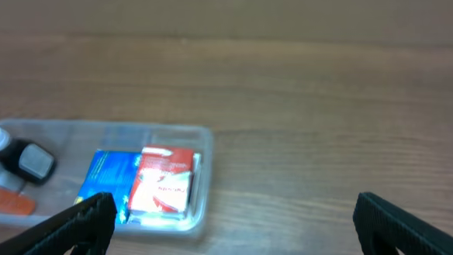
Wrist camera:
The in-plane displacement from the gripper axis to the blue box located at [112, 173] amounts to 18 cm left and 16 cm down.
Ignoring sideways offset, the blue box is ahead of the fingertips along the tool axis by 23 cm.
